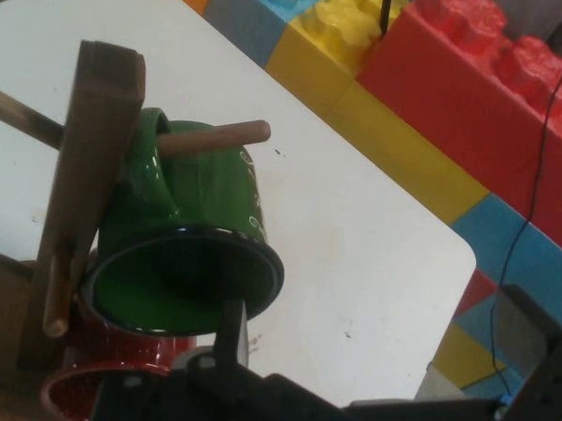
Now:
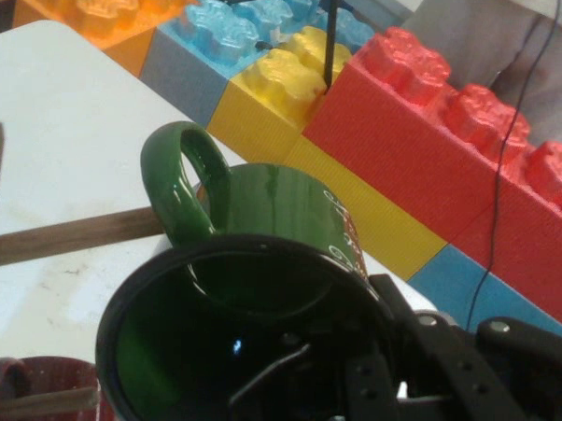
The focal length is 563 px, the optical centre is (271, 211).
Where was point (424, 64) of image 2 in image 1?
[480, 14]
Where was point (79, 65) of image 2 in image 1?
[154, 6]
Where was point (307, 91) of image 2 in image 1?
[363, 37]
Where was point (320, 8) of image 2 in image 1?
out of view
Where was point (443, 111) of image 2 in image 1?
[496, 62]
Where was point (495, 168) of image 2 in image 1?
[542, 120]
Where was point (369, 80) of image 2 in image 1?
[425, 28]
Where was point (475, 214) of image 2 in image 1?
[519, 164]
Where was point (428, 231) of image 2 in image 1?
[471, 179]
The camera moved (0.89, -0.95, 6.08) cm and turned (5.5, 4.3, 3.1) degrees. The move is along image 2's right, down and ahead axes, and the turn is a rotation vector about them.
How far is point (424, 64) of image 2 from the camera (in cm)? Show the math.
Match in image 1: (480, 14)
Lens distortion: small
Without the rotation = (480, 14) rotated by (-5.5, -4.3, -3.1) degrees = (419, 67)
Parallax in x = 419 - 424 = -5 px, too small to triangulate
Depth ~ 84.5 cm
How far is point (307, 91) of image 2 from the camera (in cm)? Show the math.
Match in image 1: (363, 37)
Lens distortion: small
Without the rotation = (363, 37) rotated by (-5.5, -4.3, -3.1) degrees = (311, 92)
Parallax in x = 311 - 307 = 4 px, too small to triangulate
Depth ~ 94.5 cm
